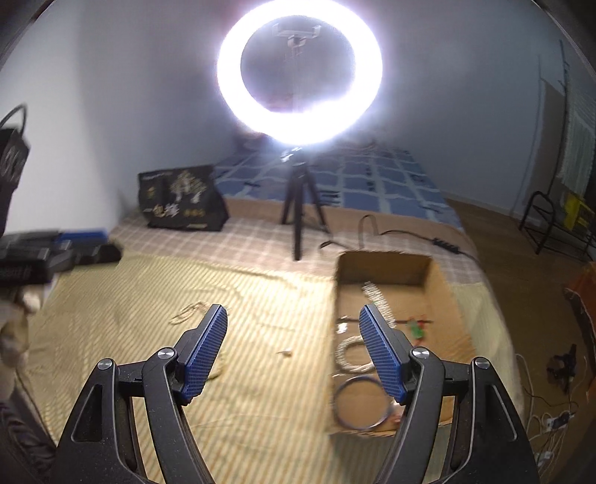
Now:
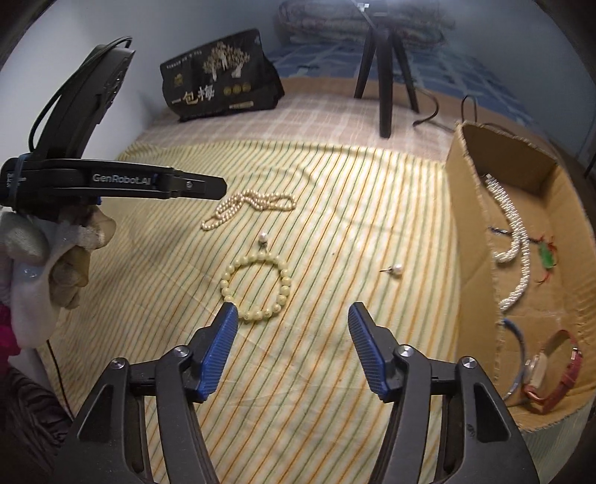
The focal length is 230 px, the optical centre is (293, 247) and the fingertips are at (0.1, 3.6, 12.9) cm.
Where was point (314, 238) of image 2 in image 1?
[239, 334]
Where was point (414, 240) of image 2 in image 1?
[302, 333]
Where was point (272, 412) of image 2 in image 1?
[217, 431]
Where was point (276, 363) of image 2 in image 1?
[218, 403]
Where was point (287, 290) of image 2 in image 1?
[223, 363]
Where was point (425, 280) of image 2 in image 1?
[306, 357]
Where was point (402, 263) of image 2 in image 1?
[292, 347]
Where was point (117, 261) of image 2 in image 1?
[105, 337]
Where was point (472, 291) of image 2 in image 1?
[332, 362]
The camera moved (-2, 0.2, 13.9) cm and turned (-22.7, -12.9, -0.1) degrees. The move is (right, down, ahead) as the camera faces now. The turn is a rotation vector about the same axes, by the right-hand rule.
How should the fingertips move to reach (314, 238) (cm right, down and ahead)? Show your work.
In image 1: (239, 334)
Lens distortion: too large to triangulate
Depth by eye ≈ 19.5 cm
Right of the camera = (x − centre x) × depth / focal length = (314 − 293) × 19.5 / 230 = 1.8 cm
Down from the camera = (y − centre y) × depth / focal length = (238 − 247) × 19.5 / 230 = -0.8 cm
From the fingertips = (right, down, depth) − fingertips = (1.8, -0.8, 19.5) − (0.1, 3.6, 12.9) = (1.7, -4.4, 6.6) cm
Would the fingertips close on that exact spot? no
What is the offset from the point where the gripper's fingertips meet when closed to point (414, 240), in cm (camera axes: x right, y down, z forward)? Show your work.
In image 1: (302, 333)
Lens distortion: too large to triangulate
Depth by eye ≈ 17.6 cm
Right of the camera ≈ 10.3 cm
Down from the camera ≈ -0.6 cm
From the fingertips = (right, down, depth) − fingertips = (10.3, -0.6, 17.6) − (0.1, 3.6, 12.9) = (10.2, -4.2, 4.7) cm
Would the fingertips close on that exact spot? no
